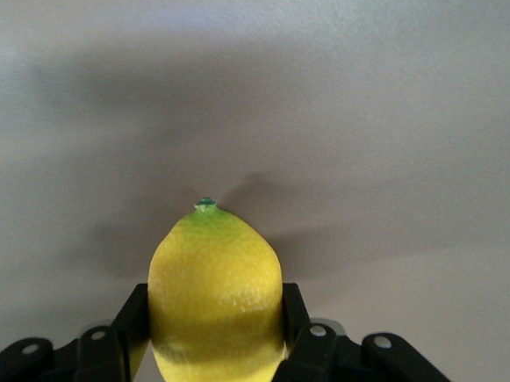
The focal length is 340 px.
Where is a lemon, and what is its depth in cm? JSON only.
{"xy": [215, 280], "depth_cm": 12.1}
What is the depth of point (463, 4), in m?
0.136
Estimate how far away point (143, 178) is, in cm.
16.7
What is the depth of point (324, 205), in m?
0.170
